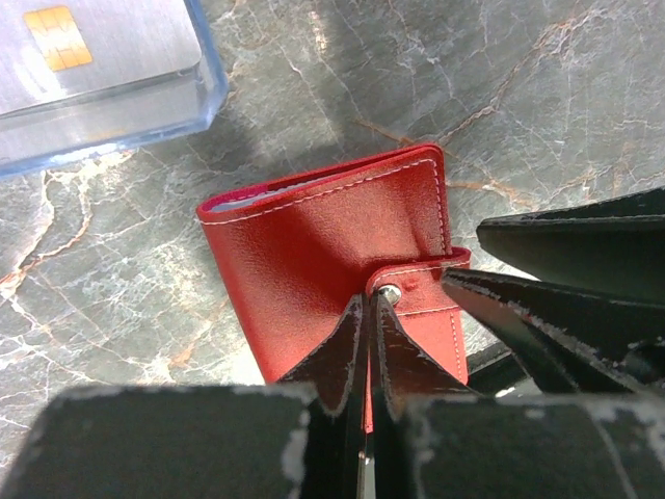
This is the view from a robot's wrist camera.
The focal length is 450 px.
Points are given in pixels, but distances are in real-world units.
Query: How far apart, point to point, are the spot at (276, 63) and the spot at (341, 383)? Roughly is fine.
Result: Close to 0.09 meters.
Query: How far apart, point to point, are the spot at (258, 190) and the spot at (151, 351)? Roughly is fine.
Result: Close to 0.07 meters.
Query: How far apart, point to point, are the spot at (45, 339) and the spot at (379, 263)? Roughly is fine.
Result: Close to 0.11 meters.
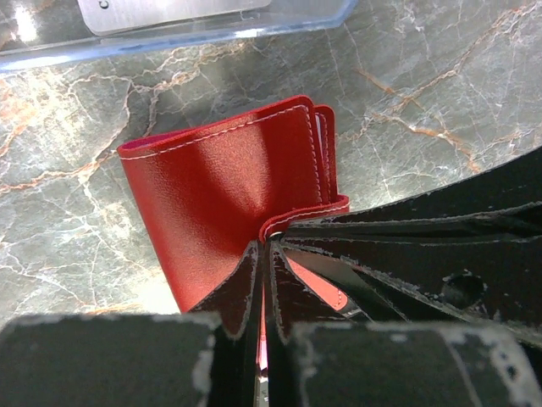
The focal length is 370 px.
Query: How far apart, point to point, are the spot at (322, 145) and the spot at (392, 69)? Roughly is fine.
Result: Close to 0.04 meters.
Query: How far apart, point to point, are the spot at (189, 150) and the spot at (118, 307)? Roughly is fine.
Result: Close to 0.08 meters.
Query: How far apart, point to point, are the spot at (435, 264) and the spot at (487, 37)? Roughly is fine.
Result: Close to 0.12 meters.
